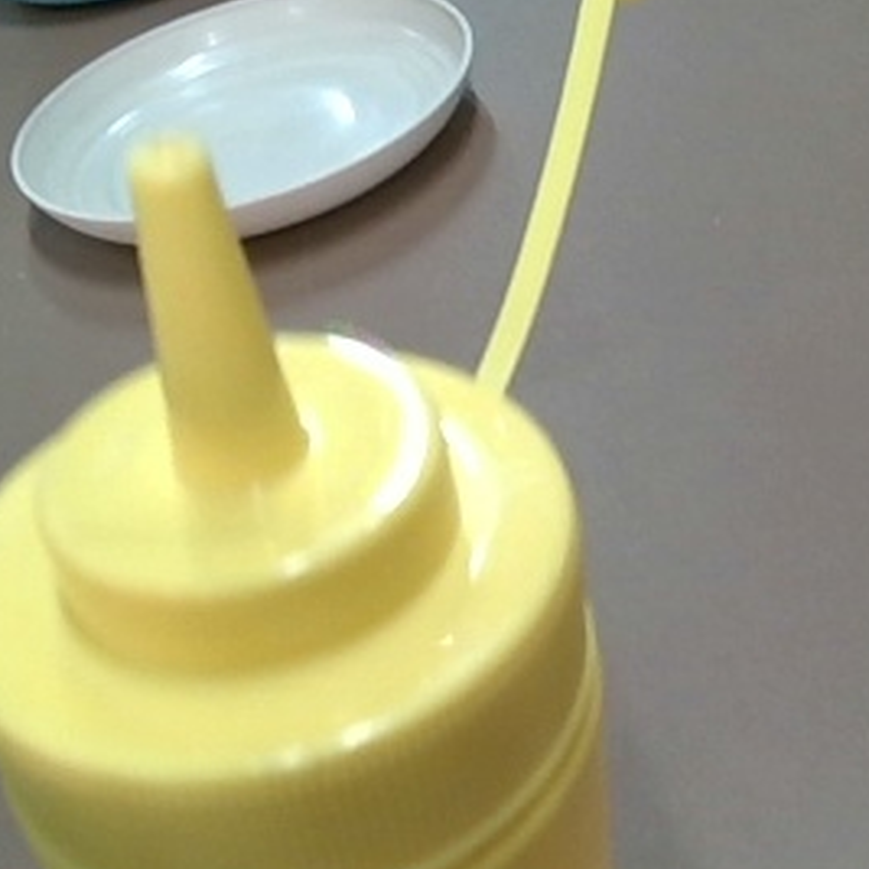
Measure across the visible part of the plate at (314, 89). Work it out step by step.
Actual size ≈ 19.3 cm
Edges: (20, 185), (469, 50)
Size in pixels = √((469 − 20)² + (185 − 50)²) = 469 px
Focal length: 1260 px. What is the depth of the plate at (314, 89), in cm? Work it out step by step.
Distance from the camera = focal length × actual size ÷ size in pixels = 1260 × 19.3 ÷ 469 = 51.9 cm
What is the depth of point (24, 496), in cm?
13.1
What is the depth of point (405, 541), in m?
0.112
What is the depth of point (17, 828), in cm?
30.8
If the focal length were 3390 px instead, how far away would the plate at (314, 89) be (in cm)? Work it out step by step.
Distance from the camera = focal length × actual size ÷ size in pixels = 3390 × 19.3 ÷ 469 = 139.5 cm
